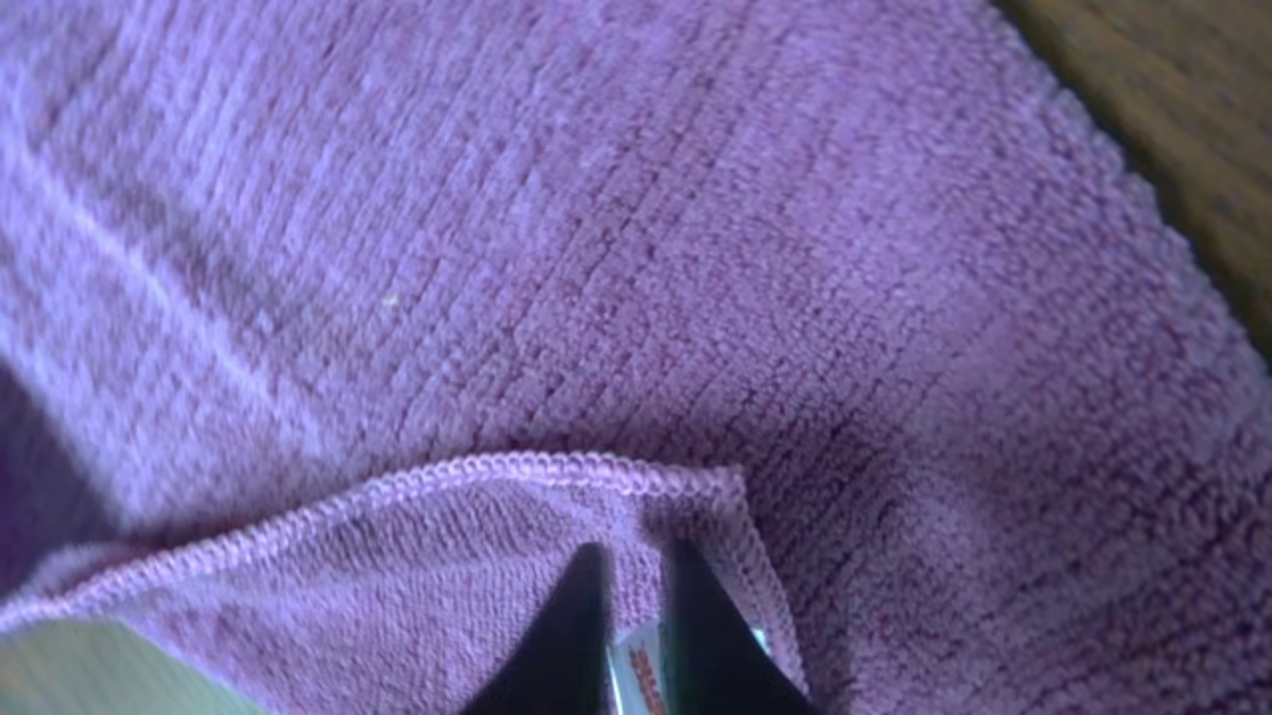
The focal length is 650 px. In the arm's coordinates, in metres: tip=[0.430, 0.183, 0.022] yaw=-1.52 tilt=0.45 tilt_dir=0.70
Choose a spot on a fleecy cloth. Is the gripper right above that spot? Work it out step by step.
Fleecy cloth: pixel (758, 237)
Going straight down, the gripper lands at: (664, 539)
Gap right in the image ≈ 0.015 m
Gap up in the image ≈ 0.055 m
Image right, in the arm's axes = (cos(yaw), sin(yaw)) = (cos(-1.52), sin(-1.52)) = (0.051, -0.999)
Image up, in the arm's axes = (-sin(yaw), cos(yaw)) = (0.999, 0.051)
Move = gap right × image right + gap up × image up = 0.015 × (0.051, -0.999) + 0.055 × (0.999, 0.051) = (0.056, -0.012) m
Goal = tip + move = (0.430, 0.183) + (0.056, -0.012) = (0.486, 0.171) m
Distance to move = √(0.056² + (-0.012)²) = 0.057 m
Lined up (within 0.02 m)? 0.057 ≥ 0.02, so no
